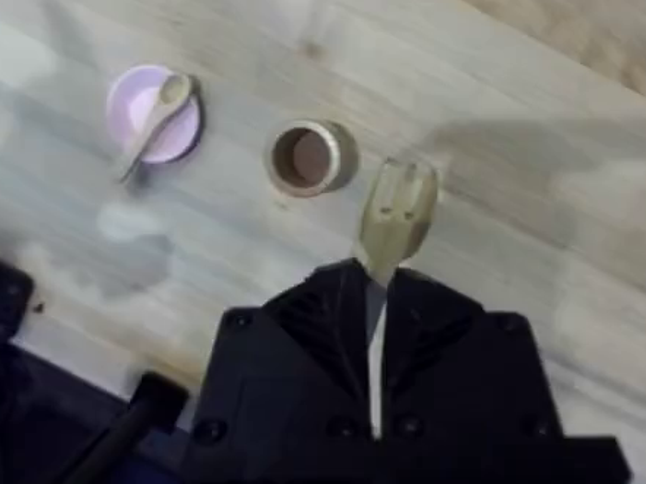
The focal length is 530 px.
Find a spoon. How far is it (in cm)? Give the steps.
Position in the image: (174, 95)
Endpoints: (121, 181), (185, 75)
Span in the image = sqrt((185 - 121)^2 + (181 - 75)^2) = 124 px
True span: about 10.4 cm
Depth = focal length * true span / span in the image = 530 * 10.4 / 124 = 44.5 cm
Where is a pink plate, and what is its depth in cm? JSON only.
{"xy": [132, 97], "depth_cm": 44.8}
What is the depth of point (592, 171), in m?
0.43
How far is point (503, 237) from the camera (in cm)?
44.6
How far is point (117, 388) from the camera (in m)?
0.51
